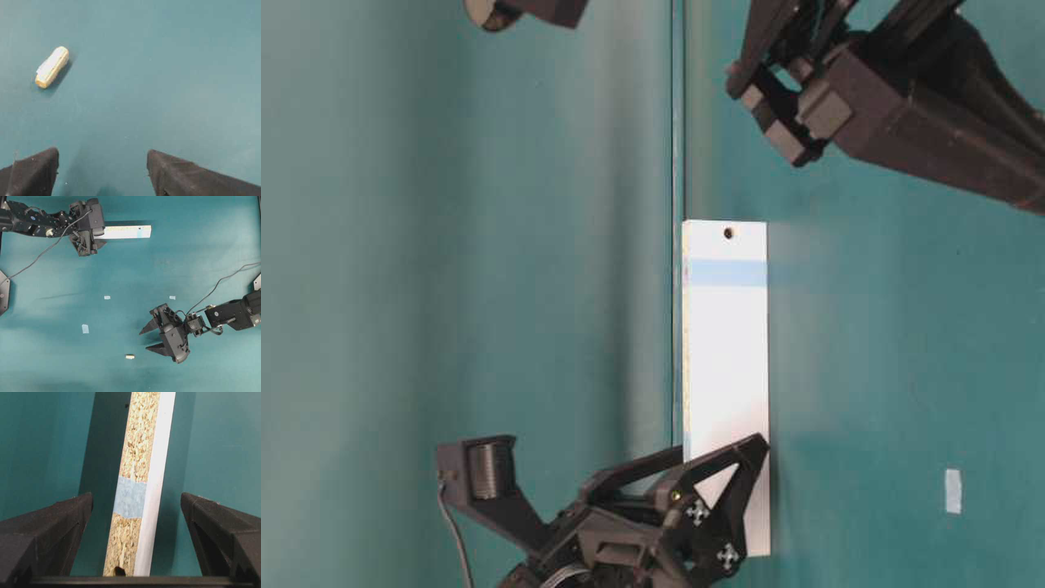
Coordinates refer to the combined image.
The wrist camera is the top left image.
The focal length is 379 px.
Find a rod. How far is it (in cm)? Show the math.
Pixel: (53, 66)
Opposite edges: (37, 86), (66, 48)
Size in the image = √((66 − 37)² + (86 − 48)²) = 48 px
True size ≈ 2.5 cm
Depth = focal length × true size ÷ size in the image = 379 × 2.5 ÷ 48 = 19.7 cm
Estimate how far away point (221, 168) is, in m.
0.20
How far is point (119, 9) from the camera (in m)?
0.22
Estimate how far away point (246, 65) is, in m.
0.22
